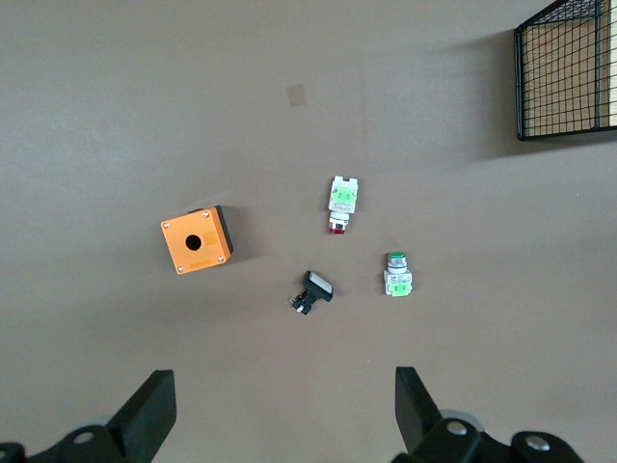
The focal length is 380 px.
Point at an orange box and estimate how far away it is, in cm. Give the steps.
Position in the image: (198, 238)
Edges: (169, 249), (227, 231)
Span in pixels = √((227 − 169)² + (249 − 231)²) = 61 px
Real span ≈ 8.2 cm
Distance from the camera = focal length × real span ÷ span in pixels = 380 × 8.2 ÷ 61 = 51.1 cm
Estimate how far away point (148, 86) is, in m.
0.528
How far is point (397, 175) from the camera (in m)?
0.559
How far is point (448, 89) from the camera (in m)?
0.537
